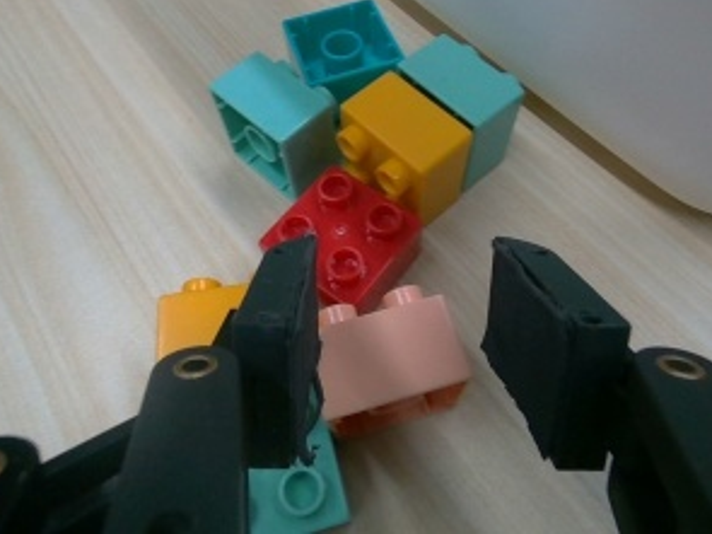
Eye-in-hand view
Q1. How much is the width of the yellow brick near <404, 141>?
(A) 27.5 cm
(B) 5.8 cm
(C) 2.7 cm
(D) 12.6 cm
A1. C

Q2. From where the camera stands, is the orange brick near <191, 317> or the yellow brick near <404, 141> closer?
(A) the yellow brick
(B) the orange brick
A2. B

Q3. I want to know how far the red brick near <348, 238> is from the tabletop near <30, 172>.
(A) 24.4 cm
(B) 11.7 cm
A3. B

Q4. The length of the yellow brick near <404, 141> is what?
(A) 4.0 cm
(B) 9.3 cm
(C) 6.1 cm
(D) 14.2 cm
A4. A

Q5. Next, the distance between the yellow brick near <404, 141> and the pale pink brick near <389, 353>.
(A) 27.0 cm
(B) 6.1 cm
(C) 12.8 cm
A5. B

